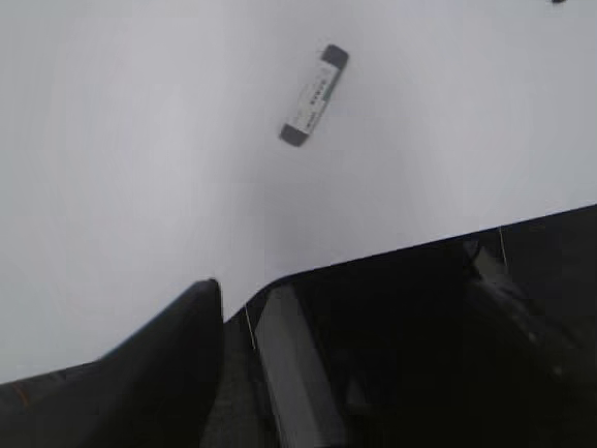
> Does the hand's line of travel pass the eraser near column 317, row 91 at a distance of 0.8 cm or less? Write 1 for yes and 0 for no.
0
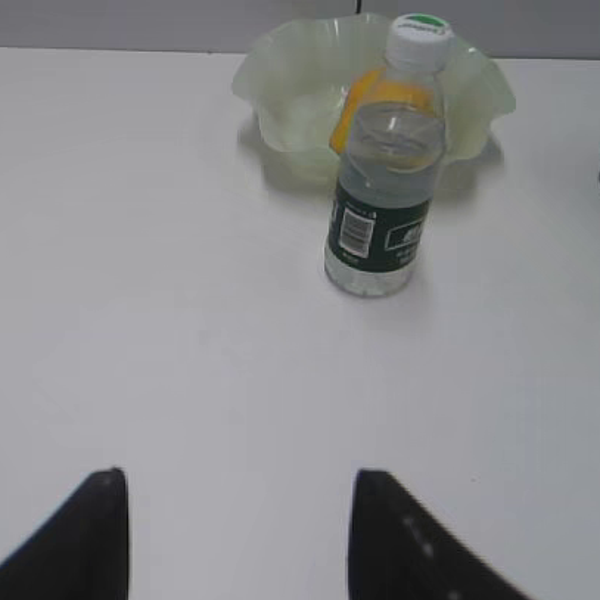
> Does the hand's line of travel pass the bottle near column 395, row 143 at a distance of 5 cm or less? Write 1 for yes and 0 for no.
0
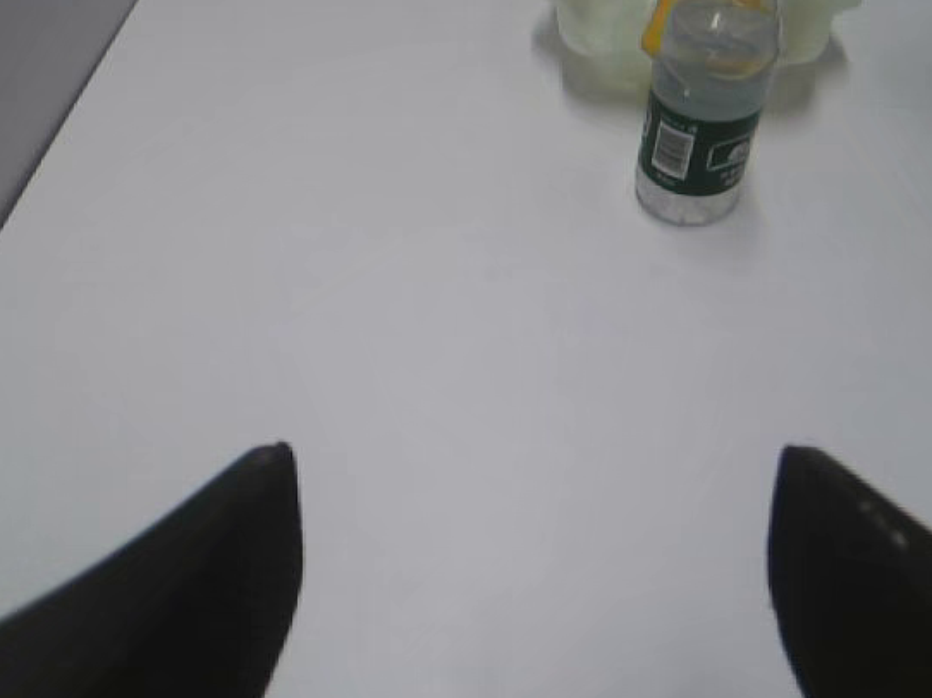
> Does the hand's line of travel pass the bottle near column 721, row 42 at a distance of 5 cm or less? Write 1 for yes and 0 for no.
0
